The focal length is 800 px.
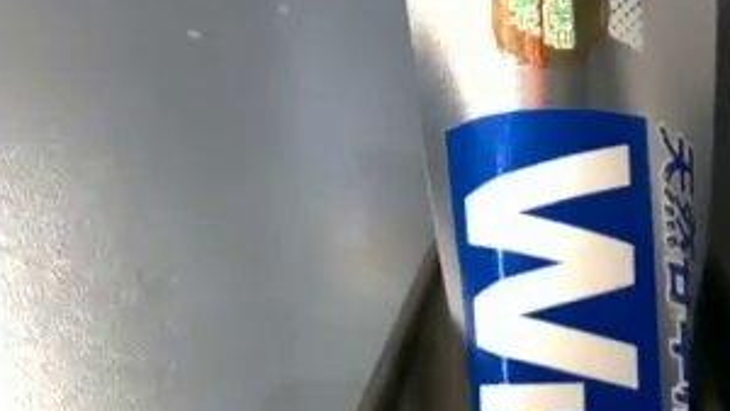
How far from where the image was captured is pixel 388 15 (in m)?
0.185

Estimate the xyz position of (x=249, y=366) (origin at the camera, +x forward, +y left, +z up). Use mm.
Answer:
(154, 21, -30)

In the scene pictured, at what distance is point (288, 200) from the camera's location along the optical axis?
168mm

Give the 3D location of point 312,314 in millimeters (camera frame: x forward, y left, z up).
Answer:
(161, 9, -22)

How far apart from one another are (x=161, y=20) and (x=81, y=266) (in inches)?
2.08

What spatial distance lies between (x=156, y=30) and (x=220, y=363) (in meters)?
0.069

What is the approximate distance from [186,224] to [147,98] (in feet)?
0.088

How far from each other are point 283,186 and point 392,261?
0.088 feet

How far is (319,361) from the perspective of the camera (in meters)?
0.158

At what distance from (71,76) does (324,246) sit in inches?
2.25

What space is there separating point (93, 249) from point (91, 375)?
0.077 ft

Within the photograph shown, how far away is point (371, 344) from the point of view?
6.37 inches

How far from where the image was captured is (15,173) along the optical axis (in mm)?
158

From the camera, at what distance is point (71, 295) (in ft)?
0.500

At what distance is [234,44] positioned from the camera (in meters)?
0.176

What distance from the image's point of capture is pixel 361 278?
16.6 centimetres

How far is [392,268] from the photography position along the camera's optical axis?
168 mm

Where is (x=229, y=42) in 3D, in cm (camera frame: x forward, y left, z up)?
(17.6, 2.6, 3.3)
